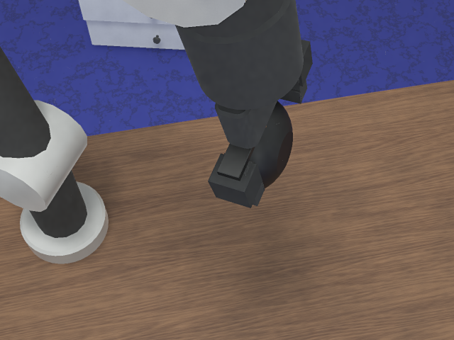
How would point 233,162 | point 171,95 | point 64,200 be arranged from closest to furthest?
point 233,162, point 64,200, point 171,95

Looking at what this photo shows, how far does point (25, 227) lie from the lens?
83.6cm

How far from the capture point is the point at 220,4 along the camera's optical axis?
0.278 meters

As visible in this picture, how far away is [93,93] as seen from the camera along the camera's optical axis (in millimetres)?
2158

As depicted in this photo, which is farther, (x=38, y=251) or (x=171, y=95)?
(x=171, y=95)

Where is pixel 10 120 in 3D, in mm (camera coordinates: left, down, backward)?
(223, -51, -623)

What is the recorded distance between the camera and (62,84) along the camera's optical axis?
2178 mm

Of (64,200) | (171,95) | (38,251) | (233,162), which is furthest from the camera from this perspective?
(171,95)

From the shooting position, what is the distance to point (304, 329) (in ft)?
2.621

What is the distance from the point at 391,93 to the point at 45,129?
58.6 centimetres

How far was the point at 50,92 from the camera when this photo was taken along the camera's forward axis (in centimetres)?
215.8

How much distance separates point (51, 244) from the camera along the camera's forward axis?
823 millimetres

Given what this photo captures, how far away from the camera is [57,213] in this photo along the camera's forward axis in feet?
2.539

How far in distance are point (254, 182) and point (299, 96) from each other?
101 millimetres

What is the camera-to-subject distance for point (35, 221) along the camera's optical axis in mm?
818

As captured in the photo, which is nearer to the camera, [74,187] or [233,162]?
[233,162]

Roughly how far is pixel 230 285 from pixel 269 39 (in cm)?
54.1

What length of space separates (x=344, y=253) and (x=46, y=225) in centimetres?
41.0

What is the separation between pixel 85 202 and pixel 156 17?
0.592 meters

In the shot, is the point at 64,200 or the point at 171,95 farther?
the point at 171,95

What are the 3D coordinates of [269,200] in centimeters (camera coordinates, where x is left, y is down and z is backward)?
(-6.4, 4.6, -90.1)

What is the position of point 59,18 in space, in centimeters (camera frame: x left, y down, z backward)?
(65.1, -59.0, -235.4)

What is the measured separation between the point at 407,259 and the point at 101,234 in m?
0.430
